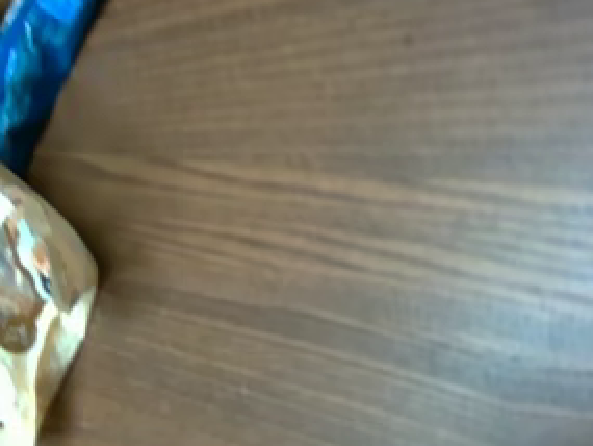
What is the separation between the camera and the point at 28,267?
35.1cm

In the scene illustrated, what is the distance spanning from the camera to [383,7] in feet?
1.14

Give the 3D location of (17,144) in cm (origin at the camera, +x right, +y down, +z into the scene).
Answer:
(-17.8, -5.0, 42.1)

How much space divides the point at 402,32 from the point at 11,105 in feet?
0.79

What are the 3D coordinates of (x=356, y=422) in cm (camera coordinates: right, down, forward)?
(2.8, 9.4, 31.8)

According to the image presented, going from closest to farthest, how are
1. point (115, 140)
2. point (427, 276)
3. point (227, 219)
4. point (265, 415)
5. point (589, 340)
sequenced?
point (589, 340) → point (427, 276) → point (265, 415) → point (227, 219) → point (115, 140)

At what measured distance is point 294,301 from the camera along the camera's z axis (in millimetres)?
342

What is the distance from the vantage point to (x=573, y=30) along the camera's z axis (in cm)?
30.7

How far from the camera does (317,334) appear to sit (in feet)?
1.10

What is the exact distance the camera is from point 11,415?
377 mm

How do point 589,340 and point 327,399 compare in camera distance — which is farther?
point 327,399

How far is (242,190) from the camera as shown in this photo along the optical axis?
36.6cm

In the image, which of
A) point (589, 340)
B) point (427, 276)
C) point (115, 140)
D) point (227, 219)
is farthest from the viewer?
point (115, 140)

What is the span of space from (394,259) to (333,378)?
64 mm

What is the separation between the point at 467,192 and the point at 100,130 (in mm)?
227

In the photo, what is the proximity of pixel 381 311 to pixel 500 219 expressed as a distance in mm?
68

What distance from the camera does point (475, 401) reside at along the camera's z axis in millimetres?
298

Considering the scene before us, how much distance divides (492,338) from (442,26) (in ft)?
0.49

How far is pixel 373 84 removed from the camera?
13.51 inches

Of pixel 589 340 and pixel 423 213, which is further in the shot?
pixel 423 213

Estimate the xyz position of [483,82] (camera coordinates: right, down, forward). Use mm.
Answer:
(85, -64, 320)

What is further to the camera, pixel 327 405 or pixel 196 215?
pixel 196 215

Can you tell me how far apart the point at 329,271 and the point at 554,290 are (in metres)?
0.10
